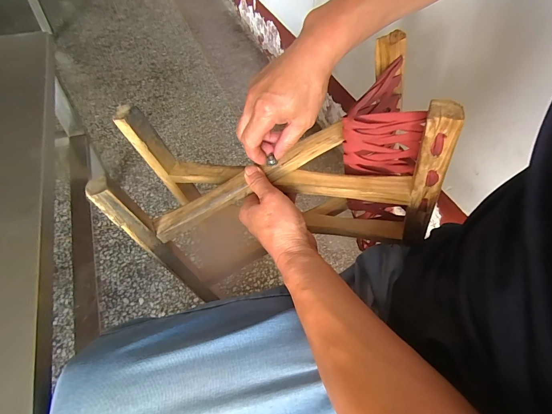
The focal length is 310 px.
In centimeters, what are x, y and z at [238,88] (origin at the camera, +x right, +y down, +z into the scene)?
(-16.0, -51.2, 133.2)

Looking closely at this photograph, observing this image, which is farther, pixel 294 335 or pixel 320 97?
pixel 320 97

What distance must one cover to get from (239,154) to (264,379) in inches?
35.50

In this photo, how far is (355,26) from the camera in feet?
0.981

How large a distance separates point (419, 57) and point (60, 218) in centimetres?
103.4

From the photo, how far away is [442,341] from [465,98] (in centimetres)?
63.3

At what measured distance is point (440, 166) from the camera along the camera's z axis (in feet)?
0.959

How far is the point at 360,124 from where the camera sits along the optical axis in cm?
31.1

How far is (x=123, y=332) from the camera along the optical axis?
0.284 metres

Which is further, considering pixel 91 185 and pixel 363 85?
pixel 363 85

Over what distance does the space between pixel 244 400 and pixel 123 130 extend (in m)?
0.328

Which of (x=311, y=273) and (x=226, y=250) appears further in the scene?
(x=226, y=250)

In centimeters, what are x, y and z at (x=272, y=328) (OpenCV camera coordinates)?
(-0.3, 11.2, 28.4)

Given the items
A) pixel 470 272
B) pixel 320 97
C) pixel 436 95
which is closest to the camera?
pixel 470 272

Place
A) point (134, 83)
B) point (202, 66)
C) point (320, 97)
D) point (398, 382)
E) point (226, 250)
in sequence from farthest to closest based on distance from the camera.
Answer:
1. point (202, 66)
2. point (134, 83)
3. point (226, 250)
4. point (320, 97)
5. point (398, 382)

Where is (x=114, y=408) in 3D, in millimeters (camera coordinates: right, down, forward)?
(-121, 151, 230)

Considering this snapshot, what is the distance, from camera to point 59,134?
74.1cm

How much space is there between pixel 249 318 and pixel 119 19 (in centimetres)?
195.3

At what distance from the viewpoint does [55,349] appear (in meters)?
0.668

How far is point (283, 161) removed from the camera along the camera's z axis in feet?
1.254

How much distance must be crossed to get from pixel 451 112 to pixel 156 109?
1.181 metres

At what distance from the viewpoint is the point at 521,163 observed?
604mm

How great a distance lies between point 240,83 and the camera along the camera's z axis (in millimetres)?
1358
